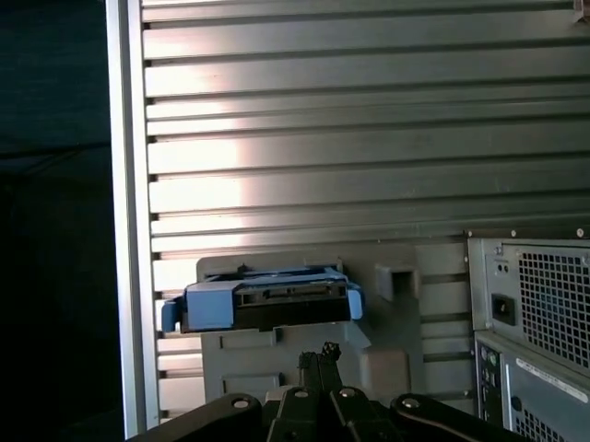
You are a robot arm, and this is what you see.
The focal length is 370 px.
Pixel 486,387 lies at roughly 13 inches from the camera.
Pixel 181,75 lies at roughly 15 inches from the camera.
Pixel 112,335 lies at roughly 46 inches from the camera.
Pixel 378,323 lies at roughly 14 inches from the camera.
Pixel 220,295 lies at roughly 8 inches from the camera.
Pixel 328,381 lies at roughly 5 inches from the camera.
